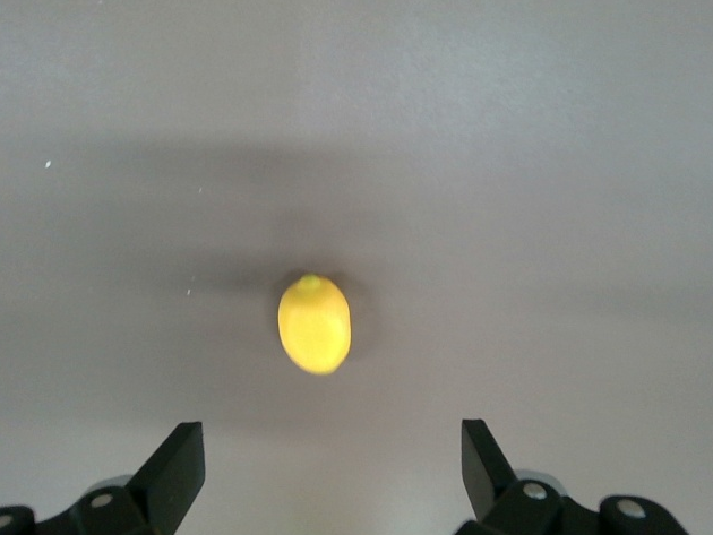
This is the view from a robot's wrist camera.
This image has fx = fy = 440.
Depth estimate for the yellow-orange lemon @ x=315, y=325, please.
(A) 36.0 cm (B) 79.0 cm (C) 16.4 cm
A
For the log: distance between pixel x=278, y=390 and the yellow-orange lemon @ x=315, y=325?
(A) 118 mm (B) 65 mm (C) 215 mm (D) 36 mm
A
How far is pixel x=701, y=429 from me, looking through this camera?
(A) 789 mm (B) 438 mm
B
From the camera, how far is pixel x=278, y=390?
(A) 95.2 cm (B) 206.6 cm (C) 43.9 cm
C
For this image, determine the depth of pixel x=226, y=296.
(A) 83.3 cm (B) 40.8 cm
B
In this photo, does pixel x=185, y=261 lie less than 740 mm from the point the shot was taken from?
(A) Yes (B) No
A
